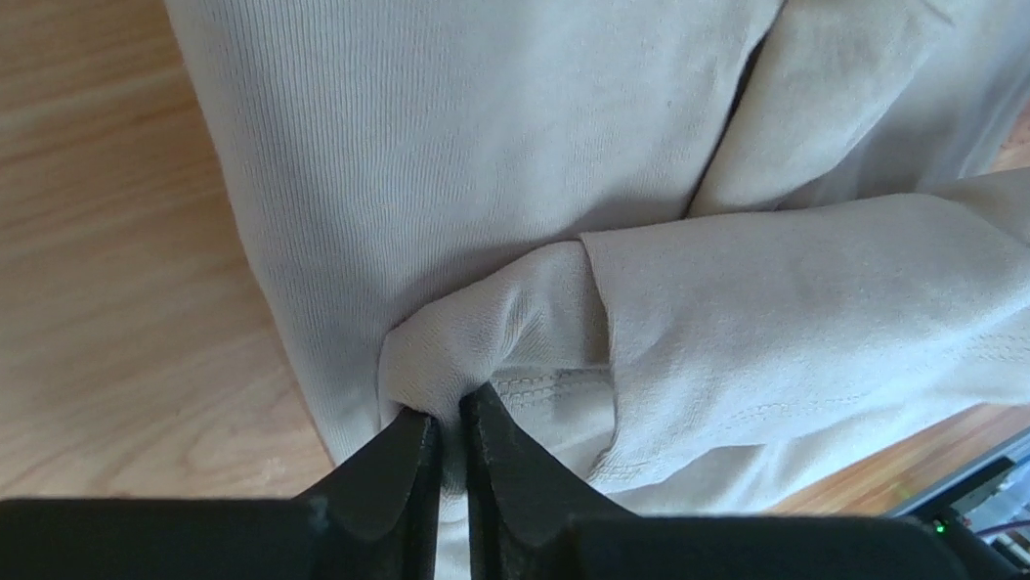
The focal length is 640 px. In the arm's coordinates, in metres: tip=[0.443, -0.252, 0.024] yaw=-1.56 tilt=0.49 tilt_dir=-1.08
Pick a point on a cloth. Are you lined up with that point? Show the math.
Cloth: pixel (485, 106)
Where the gripper would land: (446, 369)
Gap right in the image: about 0.006 m
Gap up in the image: about 0.065 m
Image right, in the arm's axes = (cos(yaw), sin(yaw)) = (cos(-1.56), sin(-1.56)) = (0.011, -1.000)
Image up, in the arm's axes = (-sin(yaw), cos(yaw)) = (1.000, 0.011)
Move = gap right * image right + gap up * image up = 0.006 * (0.011, -1.000) + 0.065 * (1.000, 0.011) = (0.065, -0.005) m
Target = tip + move = (0.443, -0.252) + (0.065, -0.005) = (0.508, -0.257) m
Distance to move = sqrt(0.065^2 + (-0.005)^2) = 0.065 m
Lined up (within 0.02 m)? 0.065 >= 0.02, so no
